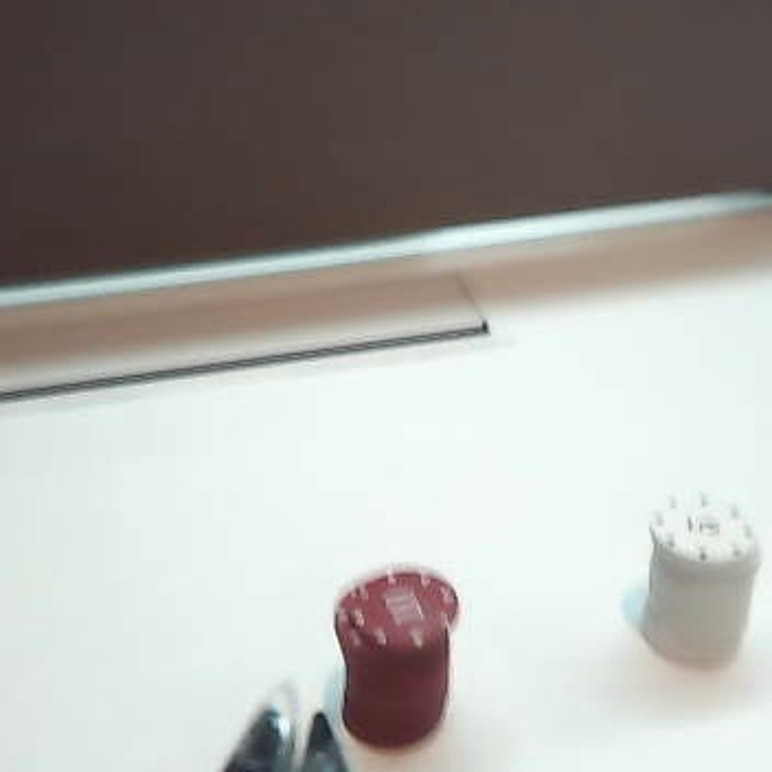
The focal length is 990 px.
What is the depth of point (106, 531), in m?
0.48
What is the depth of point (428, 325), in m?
0.65
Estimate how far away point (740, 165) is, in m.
0.76
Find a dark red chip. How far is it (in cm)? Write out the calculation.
Location: (395, 619)
Edge pixels: (396, 569), (396, 746)
Apparent size = 746 - 569 = 177 px
Actual size ≈ 6.2 cm
Distance = focal length · actual size / apparent size = 990 · 6.2 / 177 = 34.7 cm
